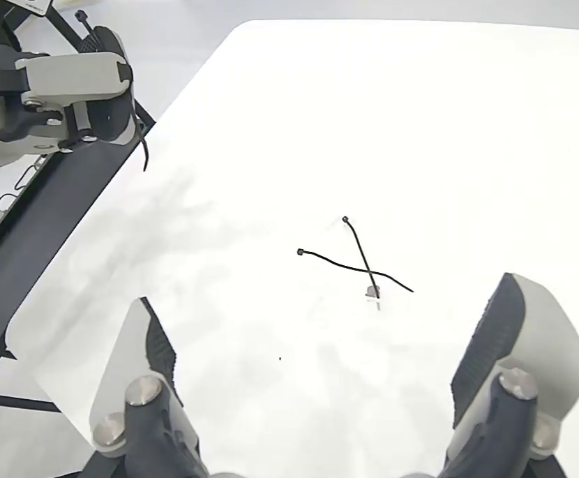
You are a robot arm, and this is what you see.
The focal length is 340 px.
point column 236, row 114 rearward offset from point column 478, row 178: 6.9 in
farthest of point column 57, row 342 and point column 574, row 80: point column 57, row 342
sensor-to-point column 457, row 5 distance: 50.9 in
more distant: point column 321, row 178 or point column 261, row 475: point column 321, row 178
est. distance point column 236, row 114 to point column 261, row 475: 16.1 in
